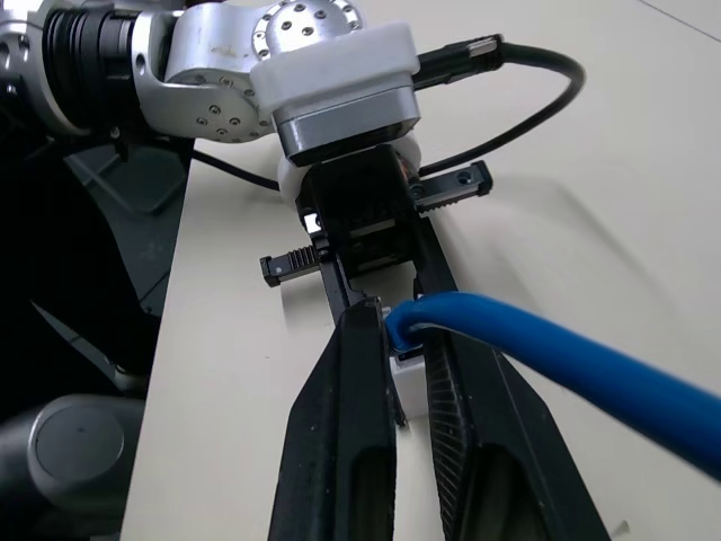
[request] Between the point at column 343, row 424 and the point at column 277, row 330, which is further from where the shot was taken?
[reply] point at column 277, row 330
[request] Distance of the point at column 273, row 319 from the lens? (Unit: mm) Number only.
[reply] 210
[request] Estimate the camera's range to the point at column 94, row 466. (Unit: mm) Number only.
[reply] 306
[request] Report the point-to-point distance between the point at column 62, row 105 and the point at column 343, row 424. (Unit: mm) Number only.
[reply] 230
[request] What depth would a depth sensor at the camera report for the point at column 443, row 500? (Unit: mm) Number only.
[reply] 74
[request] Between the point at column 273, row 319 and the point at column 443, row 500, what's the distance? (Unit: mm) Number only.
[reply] 147
